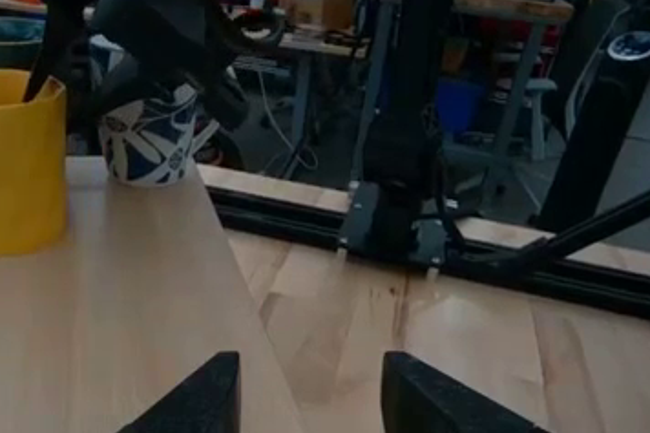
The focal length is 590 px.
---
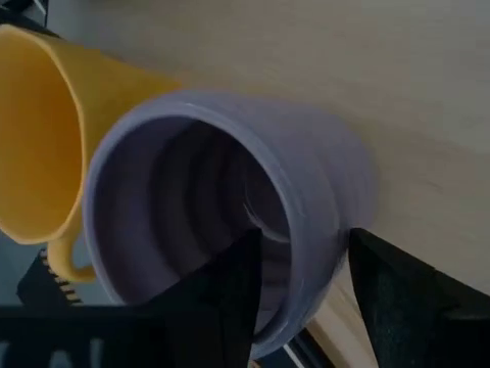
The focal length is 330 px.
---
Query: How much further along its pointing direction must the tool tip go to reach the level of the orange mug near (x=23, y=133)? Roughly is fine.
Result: 5cm
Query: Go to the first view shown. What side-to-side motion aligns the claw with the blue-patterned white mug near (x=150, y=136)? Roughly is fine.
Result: left 10cm
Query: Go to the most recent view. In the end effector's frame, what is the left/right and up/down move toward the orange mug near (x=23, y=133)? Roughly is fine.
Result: left 13cm; up 3cm
